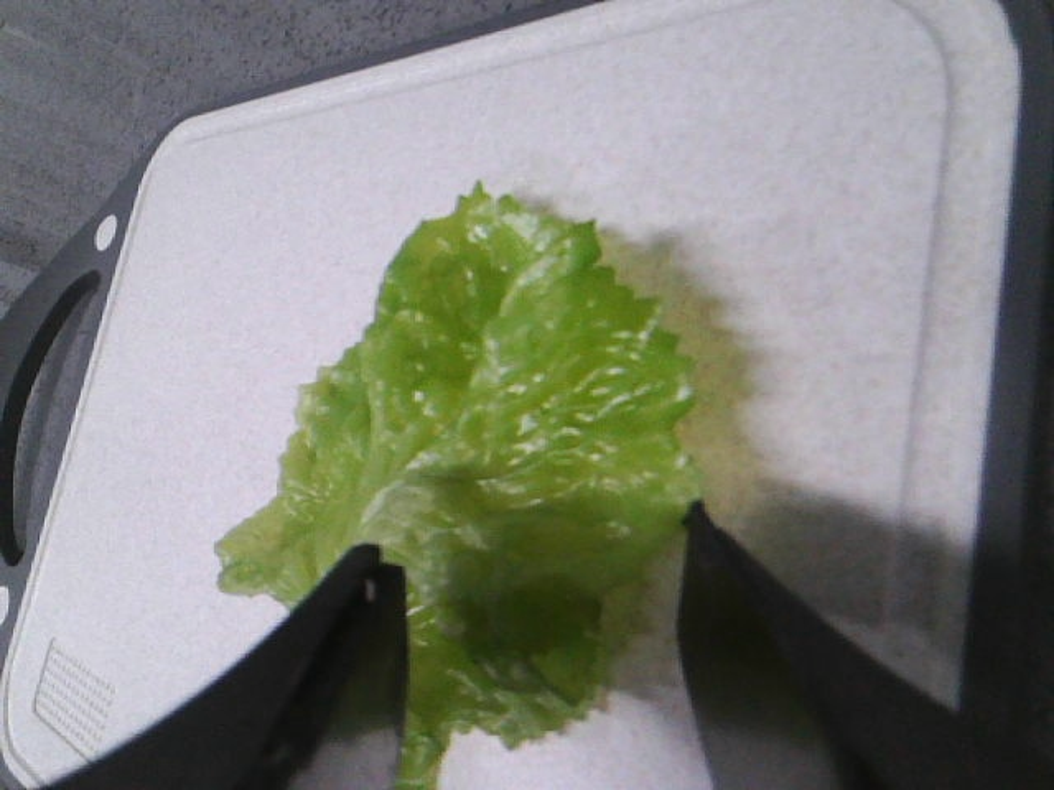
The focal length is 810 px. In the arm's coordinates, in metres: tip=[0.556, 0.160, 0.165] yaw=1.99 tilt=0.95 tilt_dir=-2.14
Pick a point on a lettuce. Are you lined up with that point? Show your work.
Lettuce: at (496, 445)
Spot straight below the gripper: (565, 601)
Error right in the picture ≈ -0.011 m
Error up in the picture ≈ 0.025 m
Picture right, in the arm's axes = (cos(yaw), sin(yaw)) = (cos(1.99), sin(1.99)) = (-0.407, 0.913)
Picture up, in the arm's axes = (-sin(yaw), cos(yaw)) = (-0.913, -0.407)
Move = error right × picture right + error up × picture up = -0.011 × (-0.407, 0.913) + 0.025 × (-0.913, -0.407) = (-0.018, -0.020) m
Goal = tip + move = (0.556, 0.160) + (-0.018, -0.020) = (0.538, 0.140) m
Length of the move = √((-0.018)² + (-0.020)²) = 0.027 m
Lined up (within 0.02 m)? 0.027 ≥ 0.02, so no
